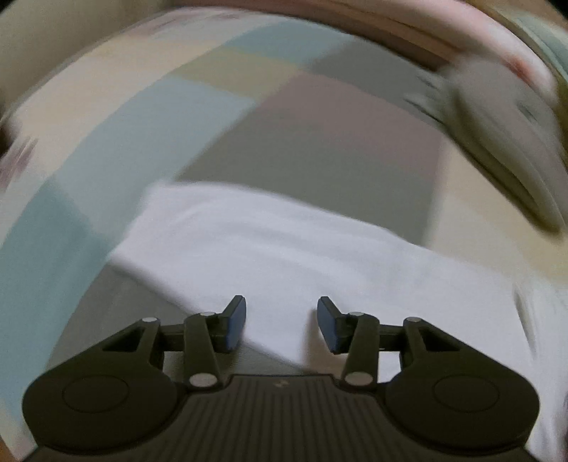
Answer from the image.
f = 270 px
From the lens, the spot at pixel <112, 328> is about 6.4 inches away.
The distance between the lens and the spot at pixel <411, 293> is 7.4 inches.
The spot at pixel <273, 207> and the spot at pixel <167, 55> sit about 14.8 inches from each other.
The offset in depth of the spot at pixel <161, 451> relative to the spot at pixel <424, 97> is -11.5 inches.
